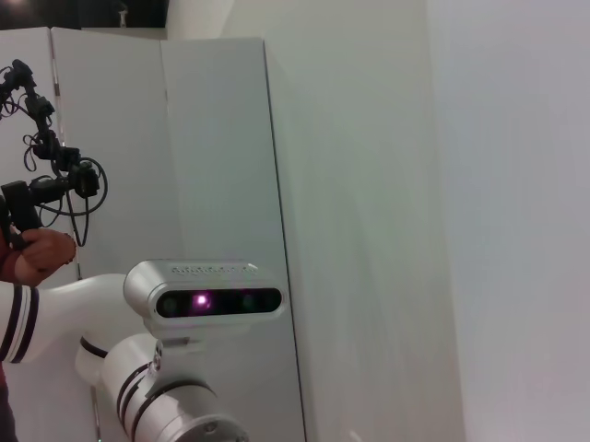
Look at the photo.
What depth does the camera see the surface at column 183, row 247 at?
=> The camera is 2.03 meters from the surface at column 183, row 247.
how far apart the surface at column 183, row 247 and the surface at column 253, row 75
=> Approximately 0.68 meters.
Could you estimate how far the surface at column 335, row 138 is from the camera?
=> About 1.56 meters.
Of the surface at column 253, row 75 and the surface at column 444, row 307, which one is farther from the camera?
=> The surface at column 253, row 75 is further.
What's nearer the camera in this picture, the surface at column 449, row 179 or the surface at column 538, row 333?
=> The nearer one is the surface at column 538, row 333.
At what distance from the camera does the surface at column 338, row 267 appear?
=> Its depth is about 1.62 meters.
